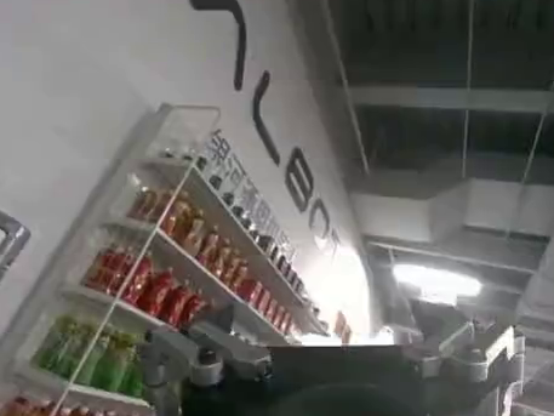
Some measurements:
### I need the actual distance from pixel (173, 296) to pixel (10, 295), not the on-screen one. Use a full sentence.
The estimated distance from pixel (10, 295) to pixel (173, 296) is 0.66 m.

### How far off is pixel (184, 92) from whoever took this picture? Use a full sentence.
From the viewpoint of this photo, pixel (184, 92) is 2.19 m away.

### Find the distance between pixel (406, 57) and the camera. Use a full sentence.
Pixel (406, 57) lies at roughly 3.80 m from the camera.

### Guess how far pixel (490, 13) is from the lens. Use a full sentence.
Pixel (490, 13) sits 3.28 m from the camera.

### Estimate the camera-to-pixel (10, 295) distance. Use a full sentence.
The camera is separated from pixel (10, 295) by 1.53 m.

